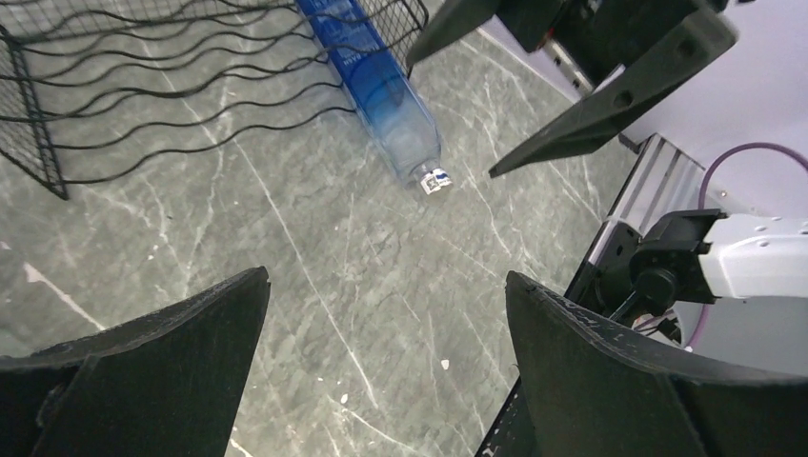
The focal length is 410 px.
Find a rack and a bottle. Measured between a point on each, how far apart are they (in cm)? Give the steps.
Rack: pixel (125, 69), depth ≈ 45.1 cm
Bottle: pixel (391, 109), depth ≈ 43.0 cm
Gap across the image ≈ 30.0 cm
Depth gap = 45.1 - 43.0 = 2.1 cm
Total distance = sqrt(gap across the image^2 + depth gap^2) = sqrt(30.0^2 + 2.1^2) = 30.1 cm
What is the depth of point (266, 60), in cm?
50.2
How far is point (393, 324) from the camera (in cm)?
42.3
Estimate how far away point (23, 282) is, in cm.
35.6
